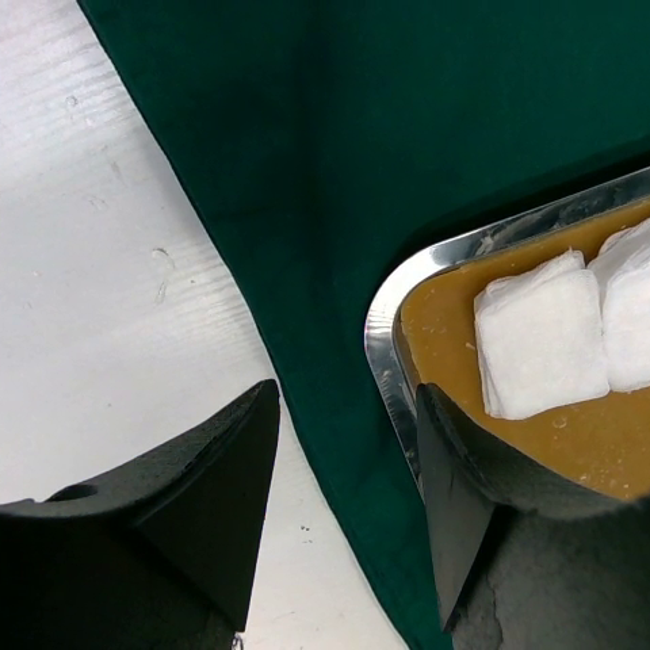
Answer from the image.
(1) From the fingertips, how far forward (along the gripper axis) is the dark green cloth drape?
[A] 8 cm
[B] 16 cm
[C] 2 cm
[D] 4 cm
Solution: A
